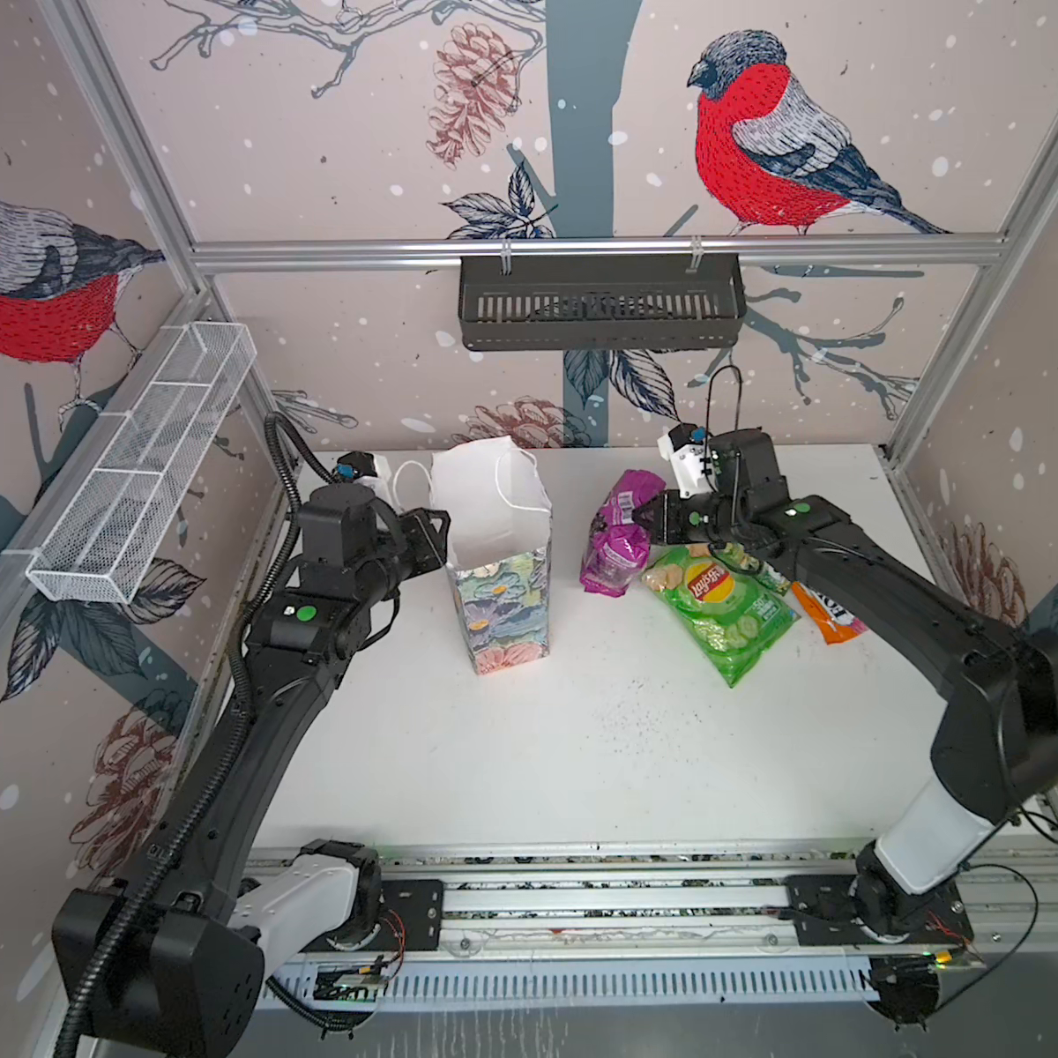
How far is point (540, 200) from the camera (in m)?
0.93
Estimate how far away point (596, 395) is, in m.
1.18
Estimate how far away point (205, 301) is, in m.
0.97
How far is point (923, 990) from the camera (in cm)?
71.9
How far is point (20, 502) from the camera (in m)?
0.68
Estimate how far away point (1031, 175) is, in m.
0.87
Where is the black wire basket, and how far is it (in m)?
(542, 301), 1.080 m
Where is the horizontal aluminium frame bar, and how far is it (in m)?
(204, 246), 0.946 m
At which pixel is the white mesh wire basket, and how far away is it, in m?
(100, 546), 0.715 m
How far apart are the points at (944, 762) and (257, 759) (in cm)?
51.6
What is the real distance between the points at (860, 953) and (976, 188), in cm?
99.7
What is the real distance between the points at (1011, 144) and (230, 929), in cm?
118.5
